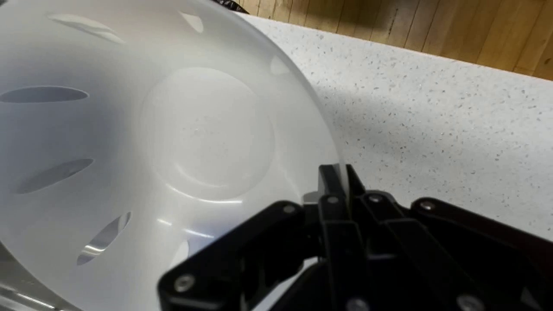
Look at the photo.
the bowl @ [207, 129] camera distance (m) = 0.233
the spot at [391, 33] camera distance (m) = 1.057
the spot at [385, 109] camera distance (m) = 0.325
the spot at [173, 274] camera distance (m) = 0.089
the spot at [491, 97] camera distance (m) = 0.306
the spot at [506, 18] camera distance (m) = 0.987
